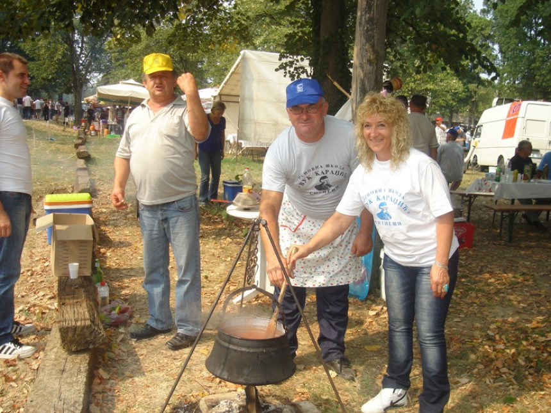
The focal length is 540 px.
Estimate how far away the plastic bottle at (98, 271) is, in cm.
533.2
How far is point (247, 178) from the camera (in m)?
7.69
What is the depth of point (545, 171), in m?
10.02
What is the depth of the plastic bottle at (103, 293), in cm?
502.0
